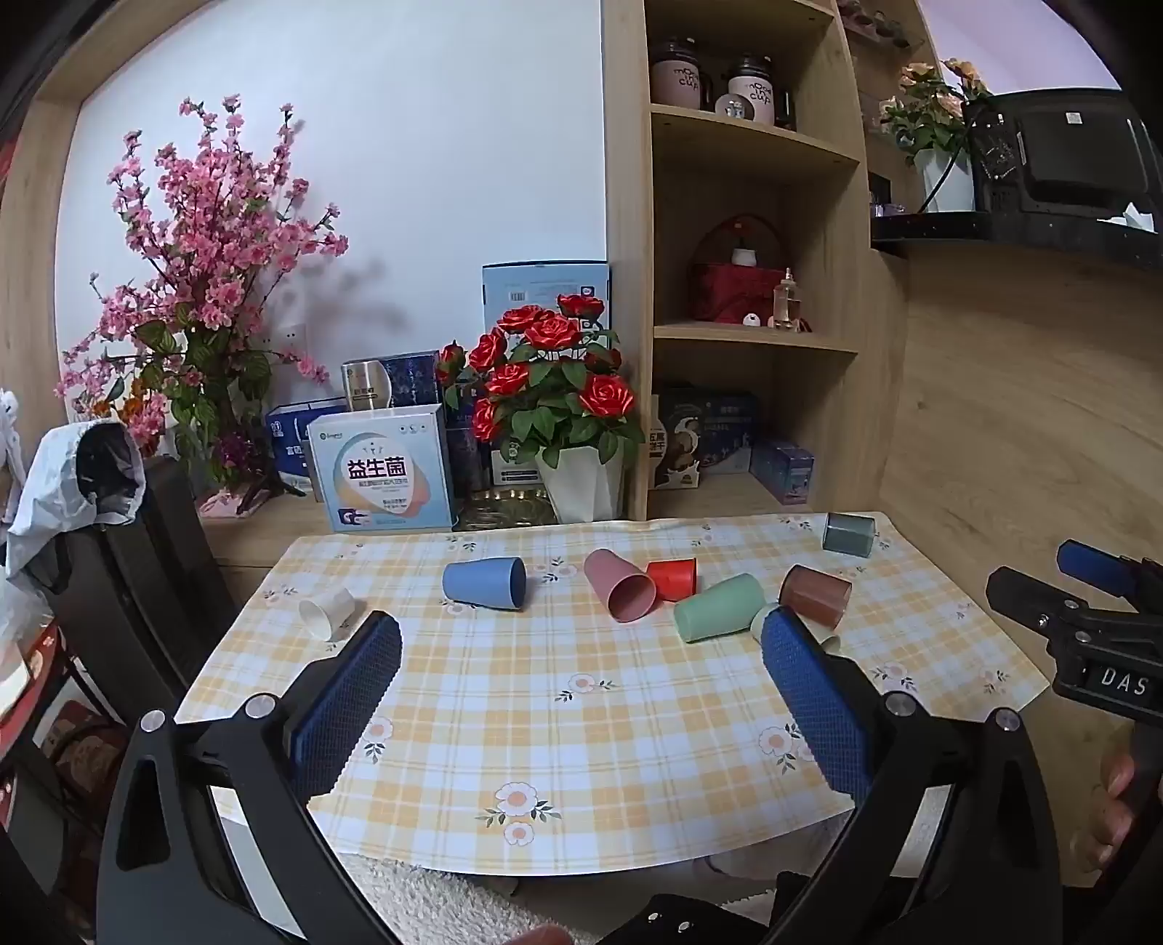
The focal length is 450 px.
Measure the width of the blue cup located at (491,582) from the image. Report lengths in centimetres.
6.3 cm

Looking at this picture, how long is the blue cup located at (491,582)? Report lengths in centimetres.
11.7 cm

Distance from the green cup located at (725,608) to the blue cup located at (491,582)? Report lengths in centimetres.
30.2 cm

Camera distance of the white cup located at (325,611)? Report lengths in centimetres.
50.4 cm

